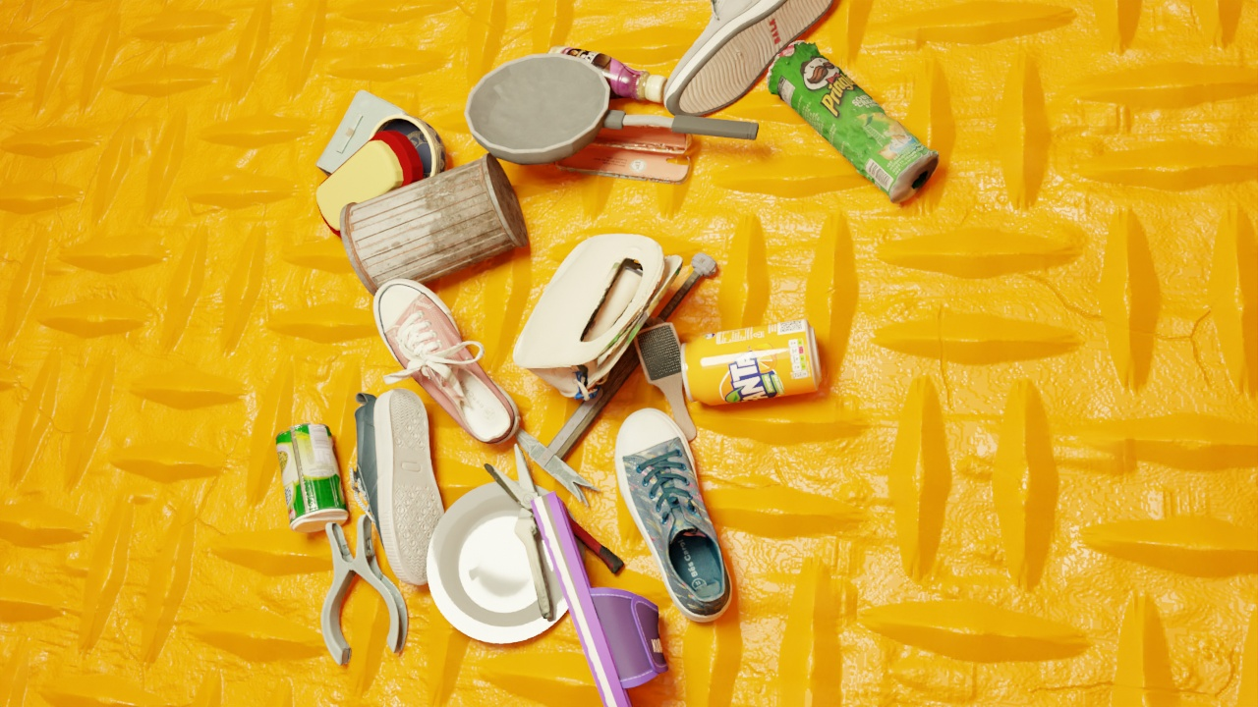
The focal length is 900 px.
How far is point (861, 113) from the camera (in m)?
1.002
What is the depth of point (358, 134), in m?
1.221
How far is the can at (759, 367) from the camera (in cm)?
97.9
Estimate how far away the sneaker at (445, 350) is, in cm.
104.0
